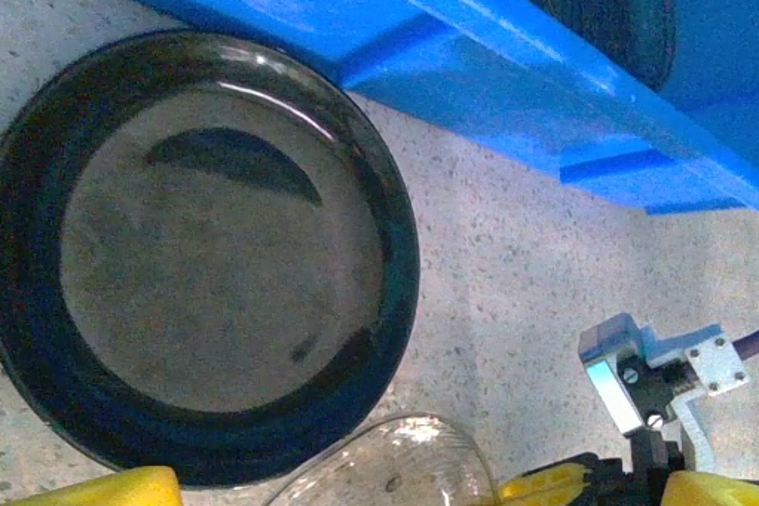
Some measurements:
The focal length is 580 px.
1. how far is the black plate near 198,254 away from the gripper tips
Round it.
13 centimetres
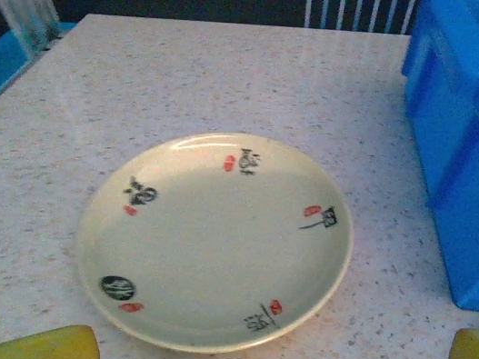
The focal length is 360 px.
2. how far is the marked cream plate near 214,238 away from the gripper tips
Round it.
12 centimetres
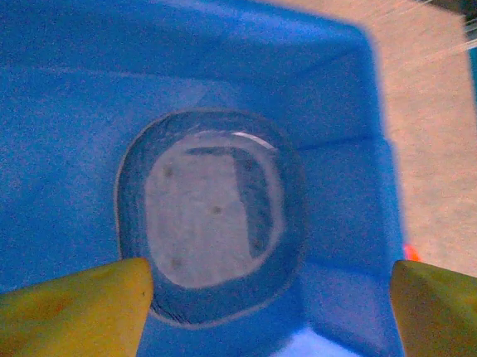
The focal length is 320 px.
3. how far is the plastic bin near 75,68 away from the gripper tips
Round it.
17 centimetres
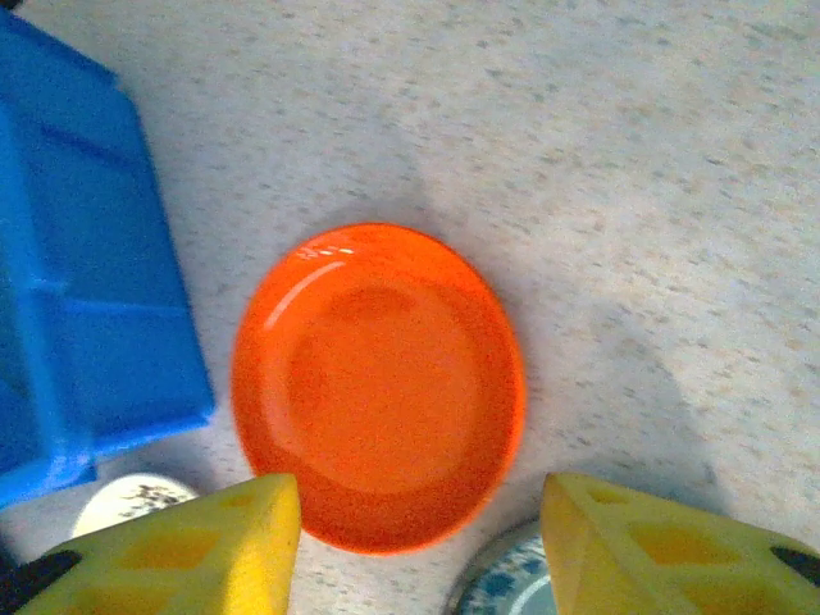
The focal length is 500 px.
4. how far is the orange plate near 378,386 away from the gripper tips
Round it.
15 centimetres
